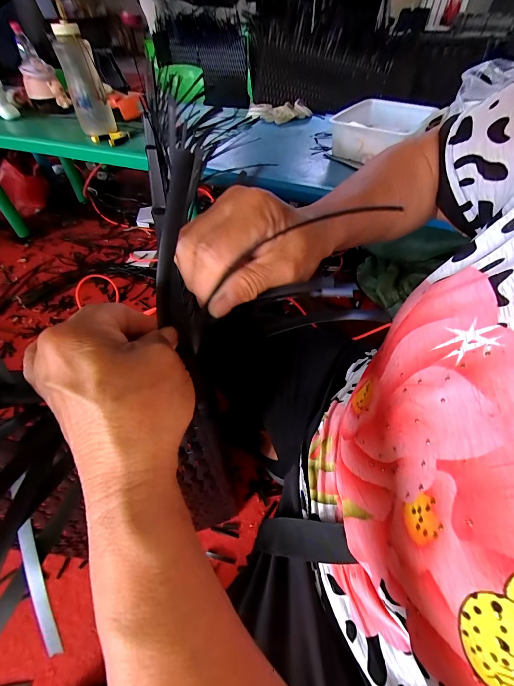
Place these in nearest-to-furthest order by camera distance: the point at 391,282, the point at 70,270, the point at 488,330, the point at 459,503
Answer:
the point at 459,503 < the point at 488,330 < the point at 391,282 < the point at 70,270

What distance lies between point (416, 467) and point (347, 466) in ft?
0.231

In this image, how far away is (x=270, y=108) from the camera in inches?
39.77

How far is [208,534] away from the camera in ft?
2.102

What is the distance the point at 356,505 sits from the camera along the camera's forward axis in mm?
198

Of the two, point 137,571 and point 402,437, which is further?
point 402,437

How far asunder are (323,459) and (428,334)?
0.163m

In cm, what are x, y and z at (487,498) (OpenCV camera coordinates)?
(9.4, 6.3, 11.7)

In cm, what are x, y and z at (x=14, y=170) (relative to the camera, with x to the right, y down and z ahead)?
(-130.7, -93.0, 154.9)

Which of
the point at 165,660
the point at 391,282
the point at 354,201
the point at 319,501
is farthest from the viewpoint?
the point at 391,282

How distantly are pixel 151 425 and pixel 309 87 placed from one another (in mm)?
1877

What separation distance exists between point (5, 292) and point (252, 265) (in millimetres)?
1514

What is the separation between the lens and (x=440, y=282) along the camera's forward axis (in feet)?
0.669

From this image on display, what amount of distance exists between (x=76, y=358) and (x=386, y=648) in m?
0.281

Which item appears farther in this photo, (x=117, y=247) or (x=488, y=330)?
(x=117, y=247)

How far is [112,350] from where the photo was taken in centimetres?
12.4

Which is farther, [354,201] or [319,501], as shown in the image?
[319,501]

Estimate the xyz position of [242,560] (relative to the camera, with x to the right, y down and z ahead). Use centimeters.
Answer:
(-3.0, 46.4, 61.3)

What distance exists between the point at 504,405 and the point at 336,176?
2.827 ft

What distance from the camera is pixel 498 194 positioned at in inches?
8.49

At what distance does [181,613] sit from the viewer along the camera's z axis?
0.094 m

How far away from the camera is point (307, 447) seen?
1.017ft

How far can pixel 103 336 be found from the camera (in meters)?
0.127
